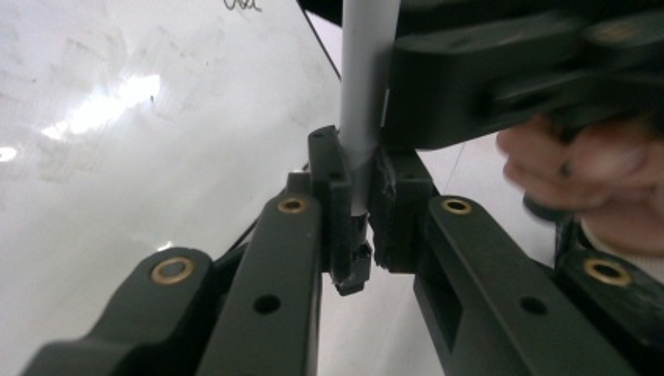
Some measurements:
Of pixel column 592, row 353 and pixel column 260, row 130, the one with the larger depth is pixel column 260, row 130.
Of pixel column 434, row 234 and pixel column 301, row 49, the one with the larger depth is pixel column 301, row 49.
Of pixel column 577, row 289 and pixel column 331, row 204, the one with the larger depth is pixel column 331, row 204.
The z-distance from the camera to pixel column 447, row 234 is 69 millimetres.
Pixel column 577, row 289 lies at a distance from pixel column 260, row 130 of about 200 millimetres.
